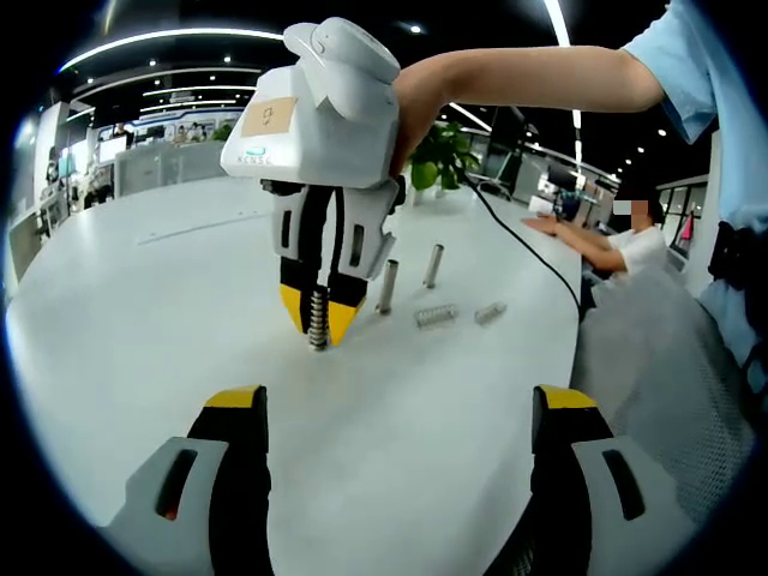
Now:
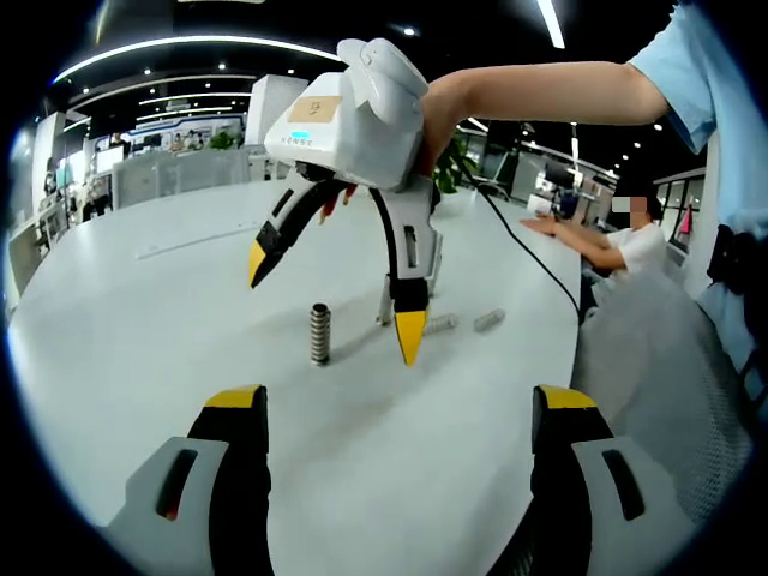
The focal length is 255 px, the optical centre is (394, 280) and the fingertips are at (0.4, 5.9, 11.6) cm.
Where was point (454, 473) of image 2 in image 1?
[452, 467]
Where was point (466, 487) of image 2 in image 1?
[464, 482]
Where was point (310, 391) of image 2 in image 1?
[308, 380]
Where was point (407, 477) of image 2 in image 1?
[405, 471]
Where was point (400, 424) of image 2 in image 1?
[398, 417]
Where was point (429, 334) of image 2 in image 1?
[429, 324]
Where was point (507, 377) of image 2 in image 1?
[506, 371]
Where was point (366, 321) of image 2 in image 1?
[366, 309]
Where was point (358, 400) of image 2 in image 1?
[356, 391]
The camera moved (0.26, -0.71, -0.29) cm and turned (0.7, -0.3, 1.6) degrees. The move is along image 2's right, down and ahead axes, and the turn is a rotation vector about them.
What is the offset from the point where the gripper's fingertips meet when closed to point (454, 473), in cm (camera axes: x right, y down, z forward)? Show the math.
In image 1: (452, 467)
Lens distortion: too large to triangulate
Depth by eye: about 13.2 cm
Right of the camera: about 4.0 cm
Down from the camera: about 13.1 cm
Offset = (right, down, depth) - fingertips = (4.0, 13.1, 13.2) - (0.4, 5.9, 11.6) = (3.6, 7.2, 1.6) cm
Is that point where the fingertips would close? no
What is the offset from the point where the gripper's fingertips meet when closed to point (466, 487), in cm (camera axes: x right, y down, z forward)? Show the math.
In image 1: (464, 482)
Lens distortion: too large to triangulate
Depth by eye: about 12.2 cm
Right of the camera: about 4.8 cm
Down from the camera: about 13.8 cm
Offset = (right, down, depth) - fingertips = (4.8, 13.8, 12.2) - (0.4, 5.9, 11.6) = (4.4, 7.9, 0.6) cm
Is that point where the fingertips would close? no
